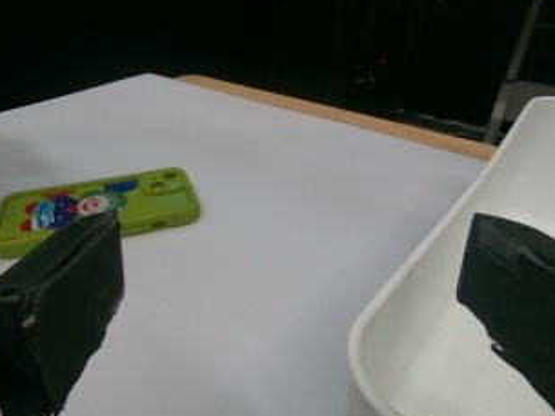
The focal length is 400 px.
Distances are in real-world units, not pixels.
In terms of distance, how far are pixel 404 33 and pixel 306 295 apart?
1525 mm

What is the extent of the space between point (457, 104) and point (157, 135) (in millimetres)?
2036

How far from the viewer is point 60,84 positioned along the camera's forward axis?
3.678ft

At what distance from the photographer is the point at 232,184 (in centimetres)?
35.6

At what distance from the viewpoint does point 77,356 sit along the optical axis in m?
0.072

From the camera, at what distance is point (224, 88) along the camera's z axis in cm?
63.6

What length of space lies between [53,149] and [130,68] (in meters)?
1.052

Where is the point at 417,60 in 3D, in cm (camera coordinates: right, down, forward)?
(72.8, -77.0, 211.8)

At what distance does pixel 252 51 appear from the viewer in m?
1.581

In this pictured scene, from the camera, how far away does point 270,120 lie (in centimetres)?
48.9

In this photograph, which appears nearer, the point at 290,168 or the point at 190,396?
the point at 190,396

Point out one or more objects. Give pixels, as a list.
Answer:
- phone case [91, 211]

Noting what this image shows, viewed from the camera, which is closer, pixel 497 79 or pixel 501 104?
pixel 501 104

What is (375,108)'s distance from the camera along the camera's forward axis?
2020 mm

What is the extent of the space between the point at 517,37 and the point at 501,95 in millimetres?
500

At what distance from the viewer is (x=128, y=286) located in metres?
0.245

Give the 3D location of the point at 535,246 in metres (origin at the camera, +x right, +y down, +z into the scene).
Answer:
(0.048, 0.007, 0.077)

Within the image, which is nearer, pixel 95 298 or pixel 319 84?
pixel 95 298
